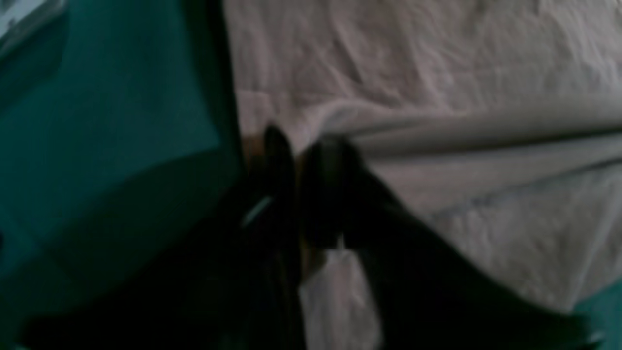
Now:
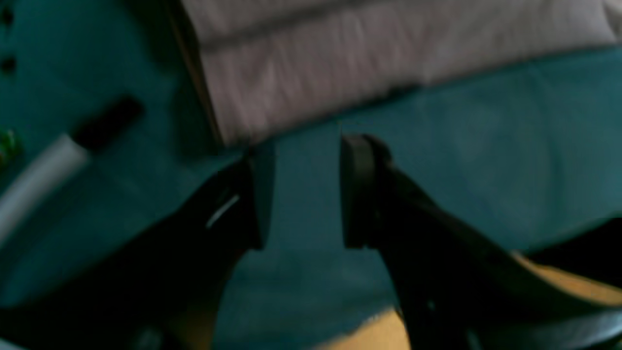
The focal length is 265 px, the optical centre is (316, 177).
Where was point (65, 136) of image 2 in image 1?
out of view
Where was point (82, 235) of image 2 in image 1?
out of view
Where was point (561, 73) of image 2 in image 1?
out of view
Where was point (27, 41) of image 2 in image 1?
[39, 225]
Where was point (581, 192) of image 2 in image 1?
out of view
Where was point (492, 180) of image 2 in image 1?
out of view
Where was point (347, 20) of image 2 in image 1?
[472, 229]
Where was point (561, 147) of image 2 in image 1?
out of view
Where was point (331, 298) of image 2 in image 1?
out of view
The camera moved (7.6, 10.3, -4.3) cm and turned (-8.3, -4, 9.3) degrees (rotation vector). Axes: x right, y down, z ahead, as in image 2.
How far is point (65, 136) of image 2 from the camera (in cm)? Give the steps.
In image 1: out of view, so can't triangulate
Depth by eye ≈ 15.9 cm
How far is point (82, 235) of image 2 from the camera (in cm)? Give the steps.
In image 1: out of view, so can't triangulate
Depth by eye ≈ 16.2 cm
